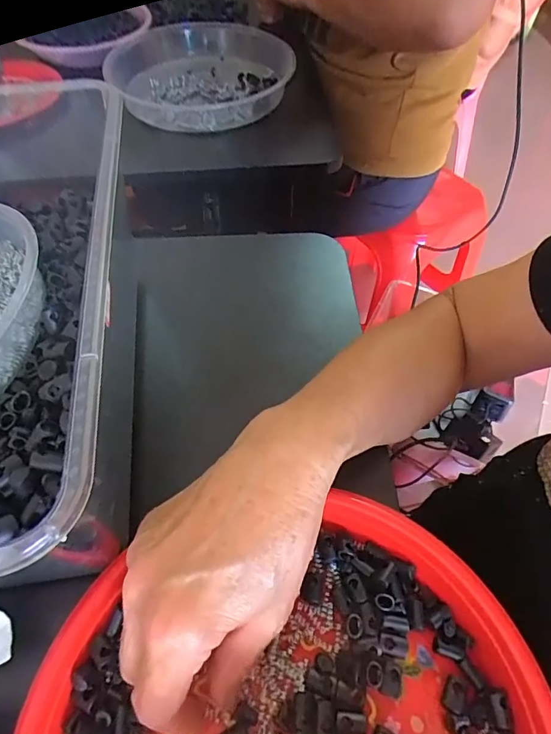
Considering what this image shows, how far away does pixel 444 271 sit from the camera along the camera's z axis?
1121 mm

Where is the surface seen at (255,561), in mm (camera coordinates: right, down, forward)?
(-8, 78, 175)

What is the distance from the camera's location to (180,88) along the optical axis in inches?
22.30

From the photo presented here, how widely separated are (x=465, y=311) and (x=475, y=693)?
0.731 ft

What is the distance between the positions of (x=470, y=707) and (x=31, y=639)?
0.246m

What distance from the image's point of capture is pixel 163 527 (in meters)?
0.192

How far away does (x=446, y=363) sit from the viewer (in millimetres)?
288

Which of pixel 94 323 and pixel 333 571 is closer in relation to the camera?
pixel 94 323

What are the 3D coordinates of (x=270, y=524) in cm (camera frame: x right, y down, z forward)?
(-0.2, 6.5, 18.1)

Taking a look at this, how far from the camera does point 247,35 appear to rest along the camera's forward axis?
1.916 ft

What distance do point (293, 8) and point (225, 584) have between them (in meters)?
0.722

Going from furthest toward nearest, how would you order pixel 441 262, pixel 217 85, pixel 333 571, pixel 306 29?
pixel 441 262
pixel 306 29
pixel 217 85
pixel 333 571

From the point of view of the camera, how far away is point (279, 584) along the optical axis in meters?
0.181

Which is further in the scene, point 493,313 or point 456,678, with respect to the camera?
point 493,313

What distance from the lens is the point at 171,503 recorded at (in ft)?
0.678

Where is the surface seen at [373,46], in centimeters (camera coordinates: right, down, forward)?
(13.2, -43.1, 58.9)

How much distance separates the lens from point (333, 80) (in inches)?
25.19

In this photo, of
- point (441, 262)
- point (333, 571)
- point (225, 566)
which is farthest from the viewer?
point (441, 262)

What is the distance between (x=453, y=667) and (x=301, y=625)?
79 millimetres

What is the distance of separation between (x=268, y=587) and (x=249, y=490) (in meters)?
0.039

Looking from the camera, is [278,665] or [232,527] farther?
[278,665]

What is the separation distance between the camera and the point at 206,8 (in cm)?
69.9

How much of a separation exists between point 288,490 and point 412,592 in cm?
11.7
